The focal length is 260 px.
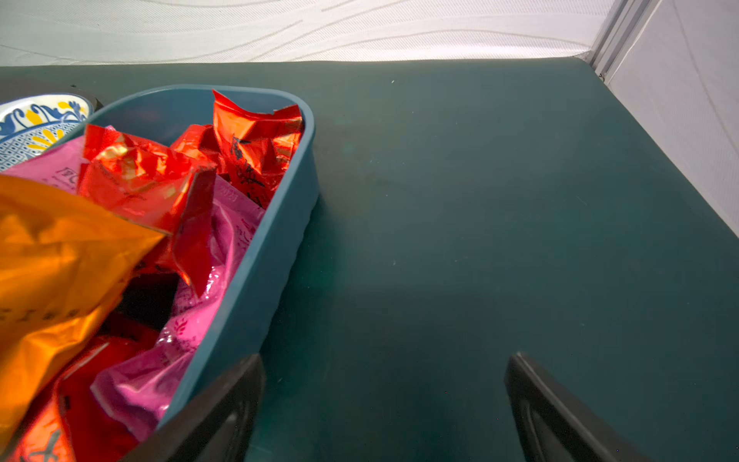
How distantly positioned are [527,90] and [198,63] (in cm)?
46.8

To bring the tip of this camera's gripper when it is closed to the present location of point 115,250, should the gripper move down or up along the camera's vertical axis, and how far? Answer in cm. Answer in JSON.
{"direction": "up", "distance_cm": 4.2}

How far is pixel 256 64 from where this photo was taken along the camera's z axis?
0.384 meters

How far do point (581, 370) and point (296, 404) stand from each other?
16.8 centimetres

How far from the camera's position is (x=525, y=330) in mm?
167

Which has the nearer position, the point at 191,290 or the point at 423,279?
the point at 191,290

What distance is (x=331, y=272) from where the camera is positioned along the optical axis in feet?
0.624

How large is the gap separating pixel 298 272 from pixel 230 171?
0.081m

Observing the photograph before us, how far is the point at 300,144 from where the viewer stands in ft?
0.539

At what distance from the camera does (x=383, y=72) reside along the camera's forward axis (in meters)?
0.361

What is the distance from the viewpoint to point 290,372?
0.508 ft

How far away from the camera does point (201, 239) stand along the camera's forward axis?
136mm

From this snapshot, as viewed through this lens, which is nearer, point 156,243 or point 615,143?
point 156,243

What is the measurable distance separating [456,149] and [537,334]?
0.561 ft

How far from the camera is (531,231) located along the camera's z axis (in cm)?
20.8

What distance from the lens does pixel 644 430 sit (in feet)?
0.452

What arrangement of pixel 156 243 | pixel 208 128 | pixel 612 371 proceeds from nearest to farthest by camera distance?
1. pixel 156 243
2. pixel 612 371
3. pixel 208 128

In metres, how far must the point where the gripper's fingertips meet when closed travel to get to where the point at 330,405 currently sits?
0.070

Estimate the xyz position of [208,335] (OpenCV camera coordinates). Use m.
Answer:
(-0.064, 0.040, 0.102)

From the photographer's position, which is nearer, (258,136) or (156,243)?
(156,243)

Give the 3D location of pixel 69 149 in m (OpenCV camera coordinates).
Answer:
(-0.170, -0.041, 0.145)

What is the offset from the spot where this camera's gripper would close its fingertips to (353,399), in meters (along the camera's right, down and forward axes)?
(-0.011, 0.040, 0.052)

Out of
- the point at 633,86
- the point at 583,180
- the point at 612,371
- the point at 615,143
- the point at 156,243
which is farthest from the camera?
the point at 633,86

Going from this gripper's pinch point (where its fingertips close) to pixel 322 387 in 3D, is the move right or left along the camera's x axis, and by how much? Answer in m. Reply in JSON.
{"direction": "left", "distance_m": 0.029}

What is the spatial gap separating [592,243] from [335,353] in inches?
8.14

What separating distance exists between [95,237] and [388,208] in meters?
0.174

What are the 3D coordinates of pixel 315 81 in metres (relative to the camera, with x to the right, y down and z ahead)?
(-0.077, -0.186, 0.351)
